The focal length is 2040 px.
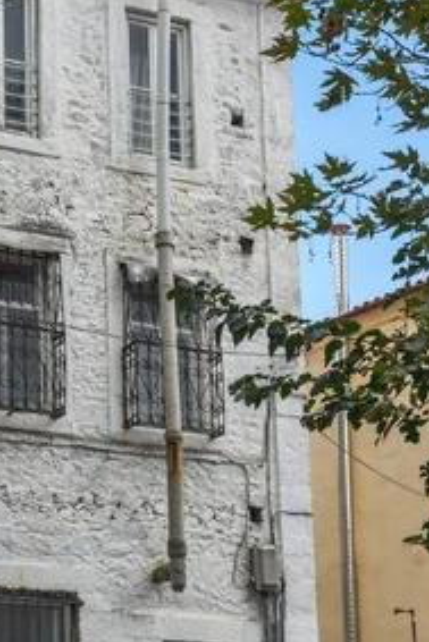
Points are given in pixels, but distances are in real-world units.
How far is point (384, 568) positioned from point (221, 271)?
29.8ft

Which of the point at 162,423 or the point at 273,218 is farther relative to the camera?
the point at 162,423

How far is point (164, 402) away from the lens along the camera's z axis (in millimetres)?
19295

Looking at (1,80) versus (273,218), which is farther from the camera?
(1,80)

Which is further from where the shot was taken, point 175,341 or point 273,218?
point 175,341

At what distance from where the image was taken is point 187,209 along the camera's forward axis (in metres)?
20.2

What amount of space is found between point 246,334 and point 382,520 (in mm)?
18312

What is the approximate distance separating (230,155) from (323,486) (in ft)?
31.3

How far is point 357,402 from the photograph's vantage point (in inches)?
400

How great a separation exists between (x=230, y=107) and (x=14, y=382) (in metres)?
4.08

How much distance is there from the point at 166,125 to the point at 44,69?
132 centimetres

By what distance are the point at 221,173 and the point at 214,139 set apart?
1.21 feet

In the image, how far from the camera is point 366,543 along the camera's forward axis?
28.6 metres

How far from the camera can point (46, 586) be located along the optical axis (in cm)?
1837

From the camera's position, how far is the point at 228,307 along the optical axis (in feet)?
35.0

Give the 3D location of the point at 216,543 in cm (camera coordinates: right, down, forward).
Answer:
(2, 215, 1964)

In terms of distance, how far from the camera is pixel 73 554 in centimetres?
1864

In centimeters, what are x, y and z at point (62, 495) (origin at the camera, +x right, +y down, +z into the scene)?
(-140, 161, 1867)

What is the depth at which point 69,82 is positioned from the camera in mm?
19816

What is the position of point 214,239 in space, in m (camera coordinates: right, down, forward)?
(0.00, -0.82, 20.41)

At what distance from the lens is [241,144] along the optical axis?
2092cm
